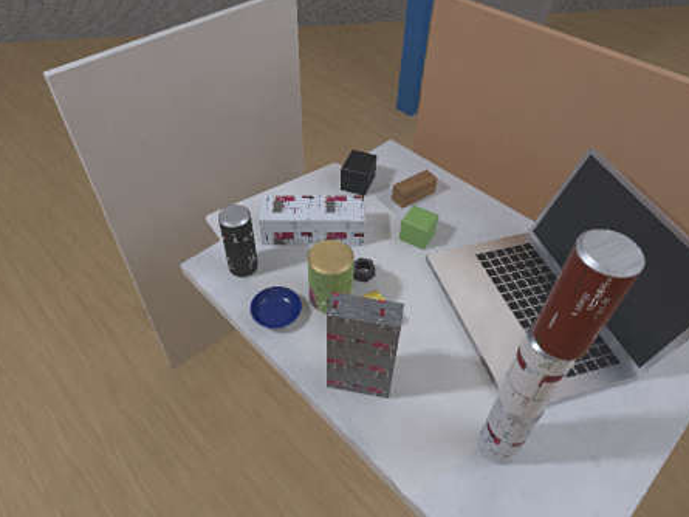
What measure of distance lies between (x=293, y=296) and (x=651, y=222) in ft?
1.838

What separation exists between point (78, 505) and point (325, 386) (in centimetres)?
105.1

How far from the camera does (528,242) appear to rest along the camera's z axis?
0.978 m

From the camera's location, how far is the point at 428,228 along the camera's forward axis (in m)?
0.940

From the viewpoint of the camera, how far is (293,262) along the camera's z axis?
0.947 meters

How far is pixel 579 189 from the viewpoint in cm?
89.1

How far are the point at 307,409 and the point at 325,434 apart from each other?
0.319 ft

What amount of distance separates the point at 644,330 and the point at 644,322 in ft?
0.038

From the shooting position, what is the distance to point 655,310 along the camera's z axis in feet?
2.533

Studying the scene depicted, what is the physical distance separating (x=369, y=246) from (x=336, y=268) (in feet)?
0.642

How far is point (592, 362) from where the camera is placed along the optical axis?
0.808 m

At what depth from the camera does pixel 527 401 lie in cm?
58.3

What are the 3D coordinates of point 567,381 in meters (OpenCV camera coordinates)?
(0.330, 0.183, 0.786)

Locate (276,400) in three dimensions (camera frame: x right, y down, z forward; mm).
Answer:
(-215, 443, 1625)

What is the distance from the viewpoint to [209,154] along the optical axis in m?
1.284

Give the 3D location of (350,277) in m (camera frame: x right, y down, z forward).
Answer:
(0.009, 0.031, 0.826)

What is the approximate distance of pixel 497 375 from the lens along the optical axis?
0.790 meters

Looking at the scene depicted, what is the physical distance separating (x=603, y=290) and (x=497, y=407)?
0.863 ft
